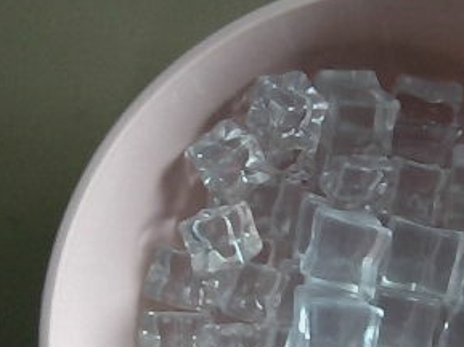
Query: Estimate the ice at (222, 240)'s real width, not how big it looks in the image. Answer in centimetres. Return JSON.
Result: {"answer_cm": 2.3}
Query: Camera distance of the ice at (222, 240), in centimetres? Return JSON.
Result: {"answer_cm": 24.2}
